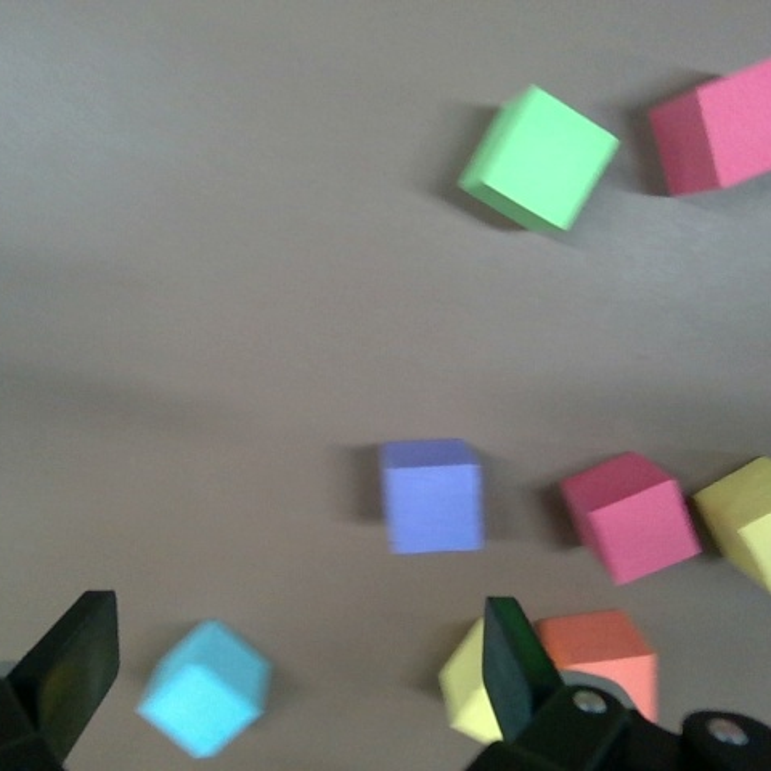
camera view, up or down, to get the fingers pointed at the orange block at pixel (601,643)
down
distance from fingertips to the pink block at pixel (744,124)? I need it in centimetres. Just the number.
38.3
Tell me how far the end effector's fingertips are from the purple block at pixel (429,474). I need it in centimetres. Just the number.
25.8
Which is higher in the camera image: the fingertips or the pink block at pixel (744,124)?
the pink block at pixel (744,124)
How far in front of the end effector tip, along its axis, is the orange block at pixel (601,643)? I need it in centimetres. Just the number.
28.9
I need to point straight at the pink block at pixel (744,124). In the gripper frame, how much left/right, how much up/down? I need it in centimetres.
right 24.5 and up 20.1
